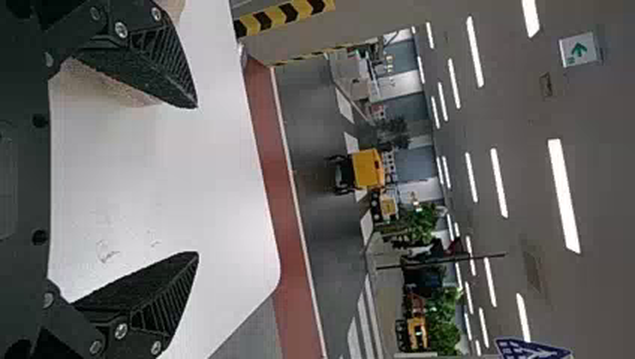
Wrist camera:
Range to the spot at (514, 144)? 4.8 m.
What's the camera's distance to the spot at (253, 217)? 0.5 m.
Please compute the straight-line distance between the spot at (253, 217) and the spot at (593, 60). 3.1 m.
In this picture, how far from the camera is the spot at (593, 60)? 2.5 m.
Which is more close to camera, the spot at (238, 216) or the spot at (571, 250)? The spot at (238, 216).
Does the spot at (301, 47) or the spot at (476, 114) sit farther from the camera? The spot at (476, 114).
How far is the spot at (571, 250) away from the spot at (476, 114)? 3.7 m.
